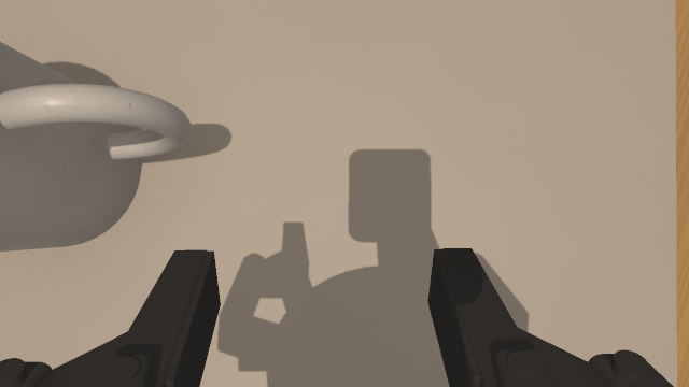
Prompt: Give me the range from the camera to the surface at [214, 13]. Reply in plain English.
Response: Estimated at 9.2 inches.

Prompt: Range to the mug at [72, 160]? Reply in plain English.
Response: Its depth is about 6.8 inches.

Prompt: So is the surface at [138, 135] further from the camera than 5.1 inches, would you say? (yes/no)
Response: Yes

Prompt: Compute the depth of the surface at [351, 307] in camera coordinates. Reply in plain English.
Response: The surface at [351, 307] sits about 8.9 inches away.

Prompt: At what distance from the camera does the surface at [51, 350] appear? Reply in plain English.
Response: 8.9 inches or so.

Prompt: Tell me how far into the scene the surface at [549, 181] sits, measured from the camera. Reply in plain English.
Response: Around 9.0 inches.

